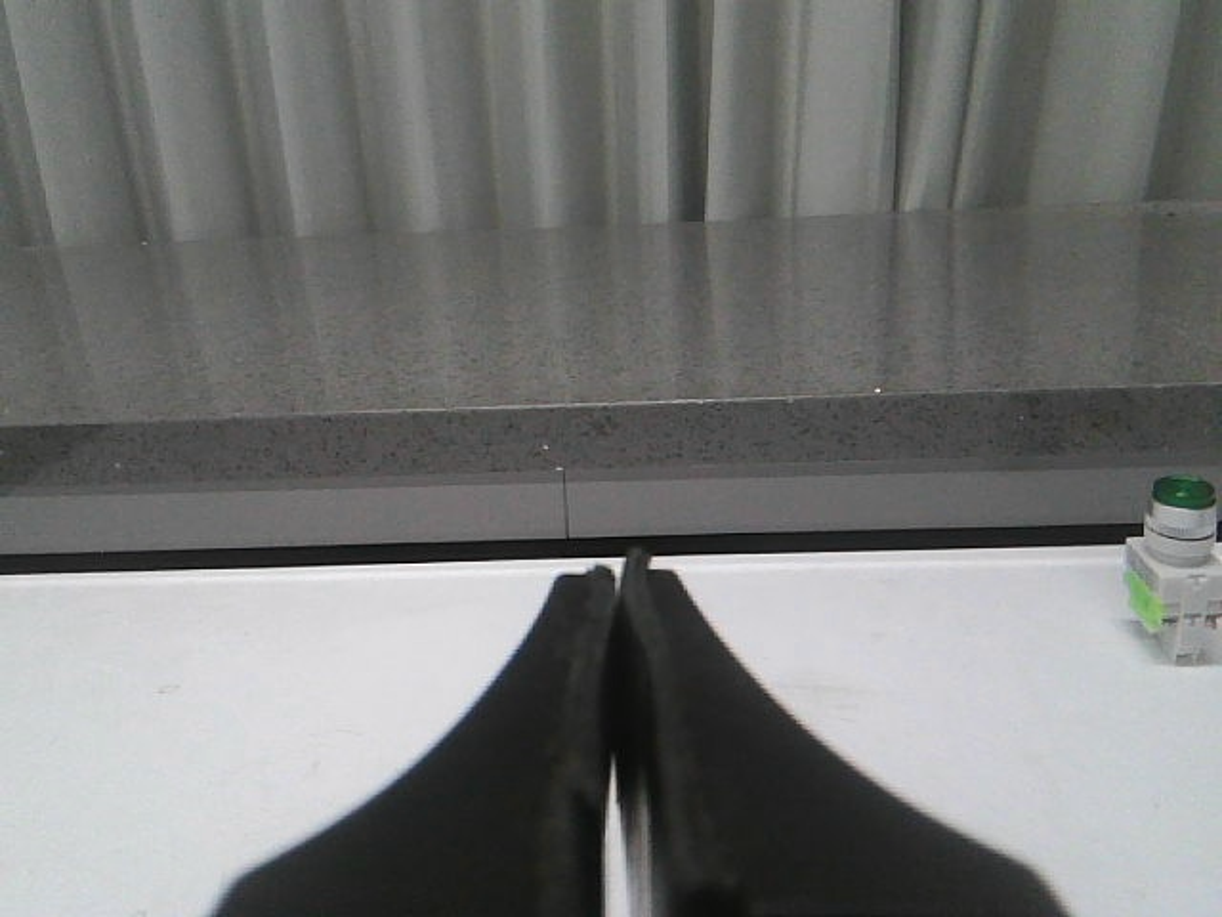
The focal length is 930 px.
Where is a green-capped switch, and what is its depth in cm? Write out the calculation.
Position in the image: (1179, 595)
Endpoints: (1172, 476), (1172, 661)
Size in pixels = 661 - 476 = 185 px
True size ≈ 8.5 cm
Depth = focal length · true size / size in pixels = 930 · 8.5 / 185 = 42.7 cm
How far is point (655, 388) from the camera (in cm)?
53.3
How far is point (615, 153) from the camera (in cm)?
114.1
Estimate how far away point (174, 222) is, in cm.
115.3
